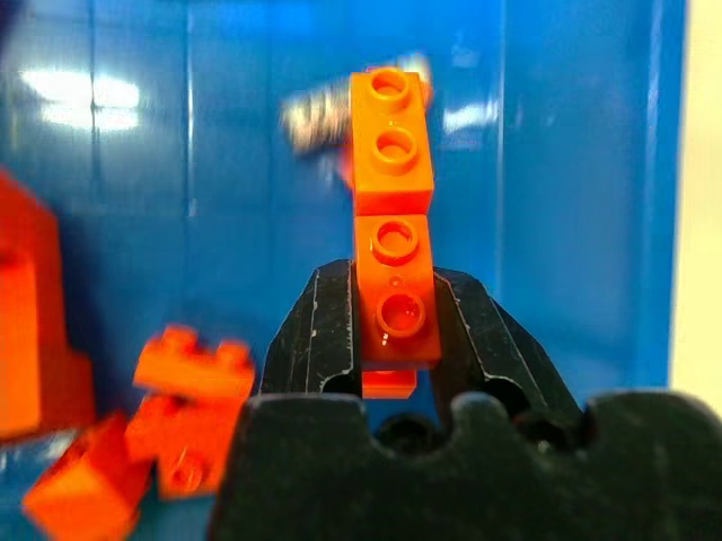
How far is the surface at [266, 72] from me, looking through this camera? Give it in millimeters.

roughly 133 millimeters

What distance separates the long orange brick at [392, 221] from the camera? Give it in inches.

roughly 4 inches

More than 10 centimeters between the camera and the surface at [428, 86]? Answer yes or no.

yes

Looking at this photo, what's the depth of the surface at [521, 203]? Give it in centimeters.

roughly 15 centimeters

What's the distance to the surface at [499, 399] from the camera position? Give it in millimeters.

roughly 65 millimeters

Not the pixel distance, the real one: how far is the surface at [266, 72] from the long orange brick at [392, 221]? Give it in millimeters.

roughly 70 millimeters

